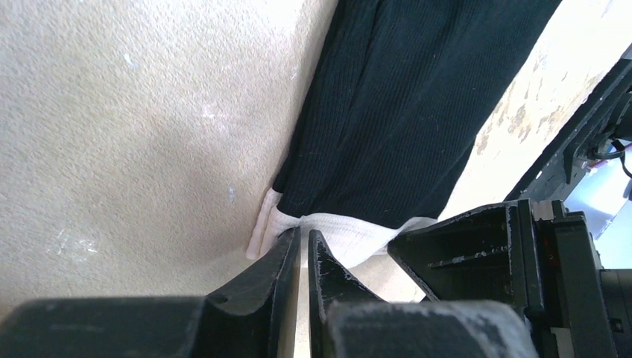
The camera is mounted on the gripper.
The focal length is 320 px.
Q: How far forward must the end effector still travel before its fingertips come level with the black ribbed fabric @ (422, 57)?
A: 7 centimetres from the fingertips.
Q: sideways offset the black ribbed fabric vs gripper
A: 6 centimetres to the right, more or less.
